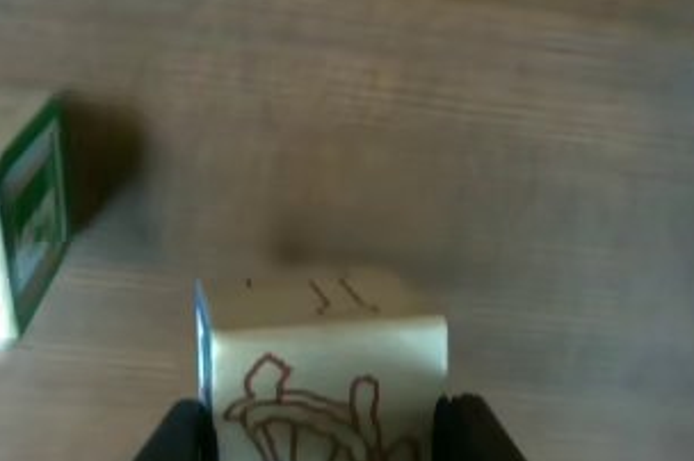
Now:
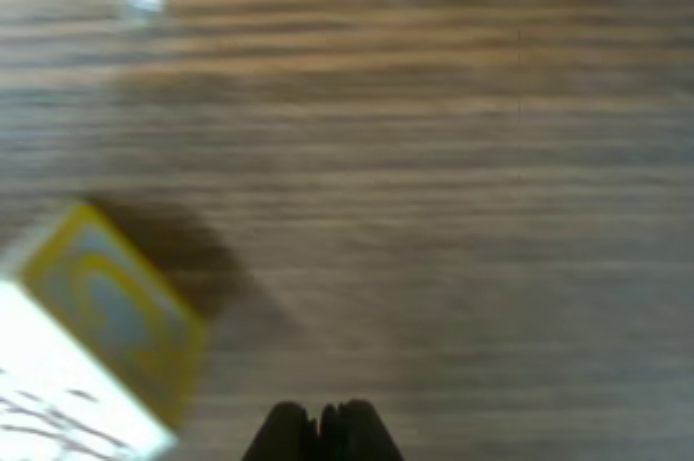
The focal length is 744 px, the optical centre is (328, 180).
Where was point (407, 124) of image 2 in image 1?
[557, 36]
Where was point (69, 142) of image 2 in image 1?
[240, 4]
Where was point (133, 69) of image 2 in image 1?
out of view
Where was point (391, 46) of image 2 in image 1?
out of view
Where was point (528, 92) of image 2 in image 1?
[672, 23]
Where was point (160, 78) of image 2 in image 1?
out of view
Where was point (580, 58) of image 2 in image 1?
out of view
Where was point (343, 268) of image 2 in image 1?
[466, 159]
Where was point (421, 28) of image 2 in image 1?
out of view
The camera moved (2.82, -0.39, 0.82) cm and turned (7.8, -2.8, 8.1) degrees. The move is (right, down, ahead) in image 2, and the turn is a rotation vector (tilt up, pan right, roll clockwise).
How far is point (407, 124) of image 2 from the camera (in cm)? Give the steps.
Same point in image 1: (557, 36)
Lens distortion: small
With the camera's turn undone = (557, 36) rotated by (-7.8, 2.8, -8.1) degrees = (577, 104)
Disparity in x = 577 - 407 = 170 px
Pixels from centre = 577 - 328 = 249 px
Depth = (focal length · move right - pixels from centre · move ahead) / disparity = (744 · 2.82 - 249 · 0.82) / 170 = (2098.08 - 204.18) / 170 = 1893.9 / 170 = 11.1 cm
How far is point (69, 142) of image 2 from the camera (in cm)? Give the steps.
Same point in image 1: (240, 4)
Lens distortion: small
With the camera's turn undone = (240, 4) rotated by (-7.8, 2.8, -8.1) degrees = (262, 120)
Disparity in x = 262 - 69 = 193 px
Pixels from centre = 262 - 328 = -66 px
Depth = (focal length · move right - pixels from centre · move ahead) / disparity = (744 · 2.82 - (-66) · 0.82) / 193 = (2098.08 - (-54.12)) / 193 = 2152.2 / 193 = 11.2 cm
